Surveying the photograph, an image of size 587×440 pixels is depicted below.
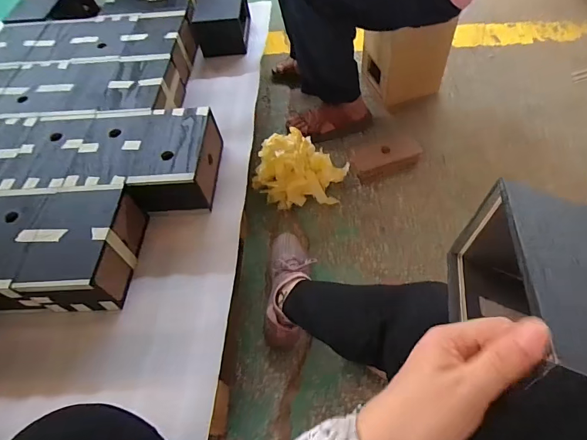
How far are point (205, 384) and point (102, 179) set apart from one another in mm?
452

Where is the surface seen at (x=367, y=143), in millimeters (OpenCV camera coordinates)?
(219, -223, 1100)

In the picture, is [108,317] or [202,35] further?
[202,35]

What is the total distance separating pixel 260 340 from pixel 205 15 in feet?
3.23

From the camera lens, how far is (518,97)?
1225mm

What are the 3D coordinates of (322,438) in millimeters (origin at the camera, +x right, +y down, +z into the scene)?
(18, 129, 225)

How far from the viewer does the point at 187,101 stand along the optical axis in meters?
1.06

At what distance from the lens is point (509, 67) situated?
1318 mm

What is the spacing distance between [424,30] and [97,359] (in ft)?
3.72

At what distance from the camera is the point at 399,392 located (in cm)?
21.7

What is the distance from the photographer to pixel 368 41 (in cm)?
117.6

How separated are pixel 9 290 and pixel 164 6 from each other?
923 millimetres

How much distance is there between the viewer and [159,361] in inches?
27.53

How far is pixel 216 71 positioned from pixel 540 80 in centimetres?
110.4

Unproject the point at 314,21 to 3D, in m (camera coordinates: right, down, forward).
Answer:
(0.050, -0.450, 0.865)

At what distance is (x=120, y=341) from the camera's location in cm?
73.7

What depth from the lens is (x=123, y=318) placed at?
757mm

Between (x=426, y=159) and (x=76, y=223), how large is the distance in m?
0.86

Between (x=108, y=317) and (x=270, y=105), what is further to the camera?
(x=270, y=105)

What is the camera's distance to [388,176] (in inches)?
41.04

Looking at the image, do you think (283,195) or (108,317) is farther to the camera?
(283,195)

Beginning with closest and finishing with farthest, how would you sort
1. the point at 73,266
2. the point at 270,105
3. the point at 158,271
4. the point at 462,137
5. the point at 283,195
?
the point at 73,266, the point at 158,271, the point at 283,195, the point at 462,137, the point at 270,105

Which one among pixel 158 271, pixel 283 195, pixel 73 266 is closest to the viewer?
pixel 73 266
